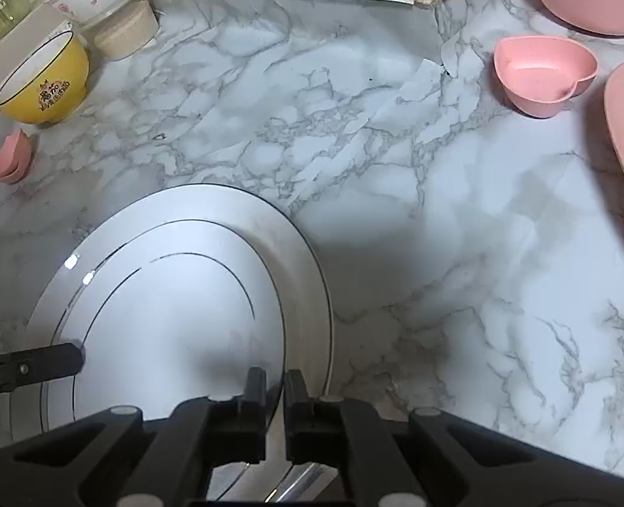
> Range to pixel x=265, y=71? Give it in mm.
357 mm from the camera.
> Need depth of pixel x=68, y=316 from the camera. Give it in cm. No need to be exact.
It's roughly 22 cm from the lens.
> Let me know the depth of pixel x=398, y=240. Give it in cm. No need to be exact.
Close to 23 cm.
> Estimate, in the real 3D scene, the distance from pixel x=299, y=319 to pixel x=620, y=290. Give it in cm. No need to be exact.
Around 16 cm, point to point.
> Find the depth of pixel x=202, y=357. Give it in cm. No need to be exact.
That's 19 cm.
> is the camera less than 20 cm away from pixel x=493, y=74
No.
